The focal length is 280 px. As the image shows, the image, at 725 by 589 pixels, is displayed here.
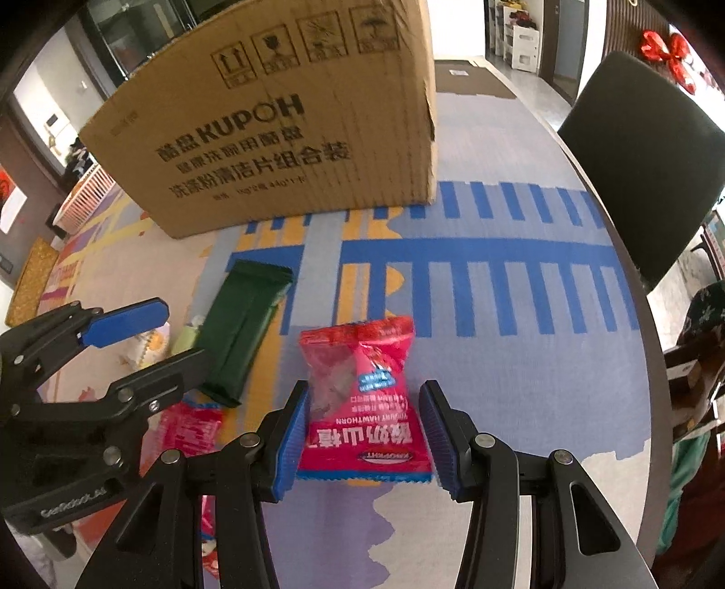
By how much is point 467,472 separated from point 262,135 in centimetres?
17.2

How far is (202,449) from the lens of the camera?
12.0cm

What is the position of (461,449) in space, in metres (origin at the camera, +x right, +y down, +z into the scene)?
(0.027, 0.040, 0.071)

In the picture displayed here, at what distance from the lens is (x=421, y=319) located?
143mm

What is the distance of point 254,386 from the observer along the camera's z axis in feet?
0.472

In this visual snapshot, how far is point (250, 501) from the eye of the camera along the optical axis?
50 mm

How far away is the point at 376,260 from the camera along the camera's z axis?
0.163m

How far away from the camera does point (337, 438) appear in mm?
97

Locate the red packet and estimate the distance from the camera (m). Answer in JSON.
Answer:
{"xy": [363, 403], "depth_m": 0.101}

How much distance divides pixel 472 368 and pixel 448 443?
6.1 centimetres

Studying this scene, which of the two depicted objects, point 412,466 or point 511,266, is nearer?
point 412,466

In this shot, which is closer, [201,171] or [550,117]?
[201,171]

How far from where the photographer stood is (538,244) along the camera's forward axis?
0.149 meters

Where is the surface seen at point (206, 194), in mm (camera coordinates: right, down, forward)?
(-113, -83, 161)

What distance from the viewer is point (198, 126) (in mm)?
107

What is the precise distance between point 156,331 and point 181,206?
0.322ft

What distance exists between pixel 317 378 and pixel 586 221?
8.12 inches
